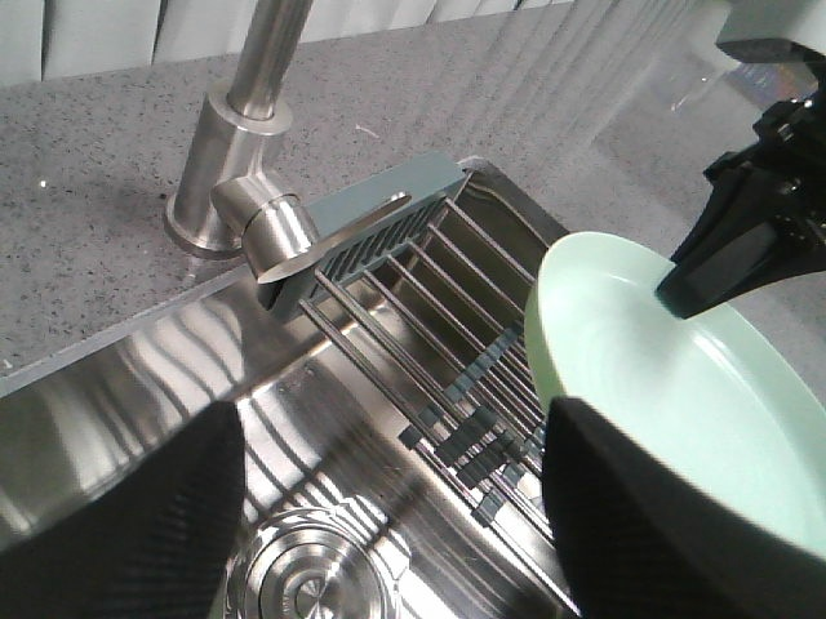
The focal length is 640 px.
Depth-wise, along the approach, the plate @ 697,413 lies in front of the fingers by 6.6 in.
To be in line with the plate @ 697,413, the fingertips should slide 5.9 in right.
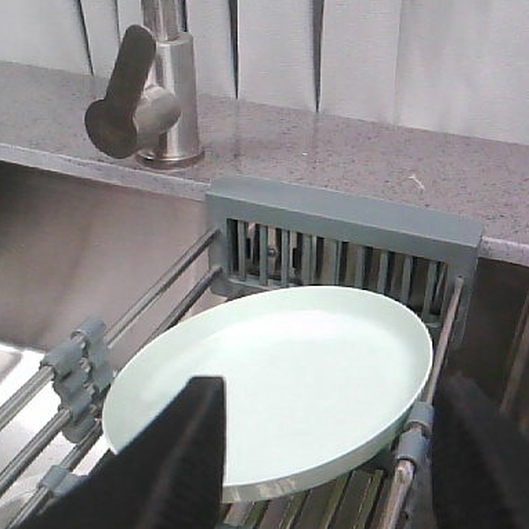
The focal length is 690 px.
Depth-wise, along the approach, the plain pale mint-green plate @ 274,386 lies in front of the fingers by 9.5 in.
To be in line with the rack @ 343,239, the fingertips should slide 0.5 in right.
